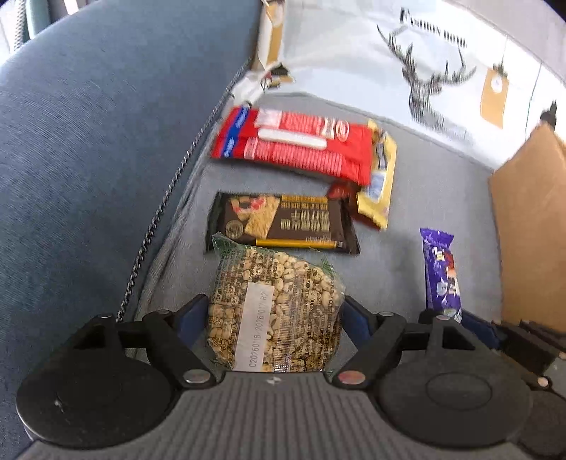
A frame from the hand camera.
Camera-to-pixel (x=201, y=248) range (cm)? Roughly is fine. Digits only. 20
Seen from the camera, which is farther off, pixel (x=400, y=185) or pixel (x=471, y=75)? pixel (x=471, y=75)
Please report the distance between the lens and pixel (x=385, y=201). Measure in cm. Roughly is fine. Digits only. 21
